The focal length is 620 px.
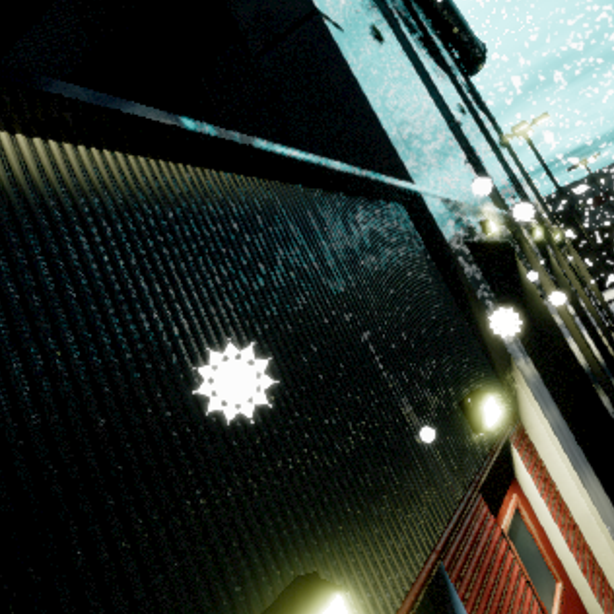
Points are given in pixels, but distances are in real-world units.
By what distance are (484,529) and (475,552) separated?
0.36 meters

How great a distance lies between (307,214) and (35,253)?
2.66 m

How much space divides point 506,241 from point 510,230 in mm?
1522

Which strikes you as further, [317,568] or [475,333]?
[475,333]

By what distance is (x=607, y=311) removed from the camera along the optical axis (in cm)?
2870

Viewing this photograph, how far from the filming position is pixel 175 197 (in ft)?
9.89

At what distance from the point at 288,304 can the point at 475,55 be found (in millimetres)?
28474

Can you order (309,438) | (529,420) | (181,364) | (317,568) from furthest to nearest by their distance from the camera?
(529,420)
(309,438)
(317,568)
(181,364)

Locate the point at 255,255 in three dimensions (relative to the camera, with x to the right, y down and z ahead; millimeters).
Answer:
(-304, -299, 3482)

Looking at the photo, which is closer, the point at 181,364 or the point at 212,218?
the point at 181,364

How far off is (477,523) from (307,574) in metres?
2.28

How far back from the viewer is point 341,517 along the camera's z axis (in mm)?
3038

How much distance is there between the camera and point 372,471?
11.6 ft

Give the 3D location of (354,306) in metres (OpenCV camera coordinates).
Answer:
(0.30, -0.03, 4.43)

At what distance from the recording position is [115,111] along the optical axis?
94.2 inches

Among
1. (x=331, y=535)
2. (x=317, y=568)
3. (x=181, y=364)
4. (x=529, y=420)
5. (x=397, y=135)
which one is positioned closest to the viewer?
(x=181, y=364)

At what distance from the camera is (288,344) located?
11.0 feet

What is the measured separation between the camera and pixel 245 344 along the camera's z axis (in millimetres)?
2978

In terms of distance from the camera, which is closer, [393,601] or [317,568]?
[317,568]

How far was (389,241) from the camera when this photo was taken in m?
5.94

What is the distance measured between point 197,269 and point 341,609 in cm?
149

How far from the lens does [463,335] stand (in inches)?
260

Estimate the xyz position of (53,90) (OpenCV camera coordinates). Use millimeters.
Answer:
(-918, -788, 2074)
